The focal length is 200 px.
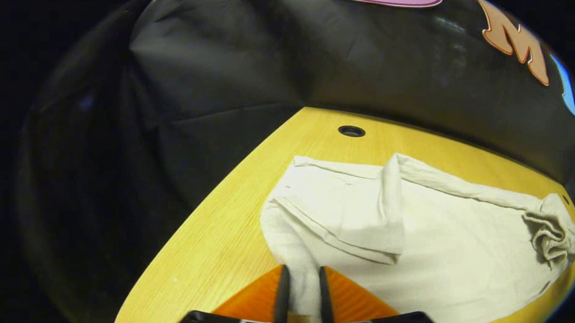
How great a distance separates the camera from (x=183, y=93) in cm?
43.6

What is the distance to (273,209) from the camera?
0.205 metres

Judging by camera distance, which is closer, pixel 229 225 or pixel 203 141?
pixel 229 225

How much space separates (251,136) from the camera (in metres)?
0.528

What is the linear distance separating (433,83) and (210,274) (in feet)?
1.745

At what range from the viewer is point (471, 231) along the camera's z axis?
0.147m

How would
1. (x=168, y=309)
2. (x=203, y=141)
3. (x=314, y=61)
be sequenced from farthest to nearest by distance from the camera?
(x=203, y=141) → (x=314, y=61) → (x=168, y=309)

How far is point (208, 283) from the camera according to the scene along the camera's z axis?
0.134 metres

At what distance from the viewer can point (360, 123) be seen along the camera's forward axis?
16.74 inches

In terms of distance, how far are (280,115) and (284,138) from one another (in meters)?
0.160

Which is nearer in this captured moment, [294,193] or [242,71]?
[294,193]

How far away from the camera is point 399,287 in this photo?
0.372 ft

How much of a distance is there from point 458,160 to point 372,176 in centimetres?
23.8

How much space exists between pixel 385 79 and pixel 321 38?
0.574 feet

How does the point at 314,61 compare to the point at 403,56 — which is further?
the point at 314,61

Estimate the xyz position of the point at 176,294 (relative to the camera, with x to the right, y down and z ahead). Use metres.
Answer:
(-0.107, 0.129, 0.120)

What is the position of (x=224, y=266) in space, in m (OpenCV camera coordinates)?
(-0.060, 0.106, 0.151)

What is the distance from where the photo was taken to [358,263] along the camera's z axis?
141 mm

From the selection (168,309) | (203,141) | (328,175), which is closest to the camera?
(168,309)

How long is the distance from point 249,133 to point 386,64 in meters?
0.388

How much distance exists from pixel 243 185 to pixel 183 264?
5.47 inches

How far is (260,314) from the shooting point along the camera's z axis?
68 millimetres

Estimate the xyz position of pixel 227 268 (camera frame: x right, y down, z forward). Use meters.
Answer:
(-0.058, 0.107, 0.150)
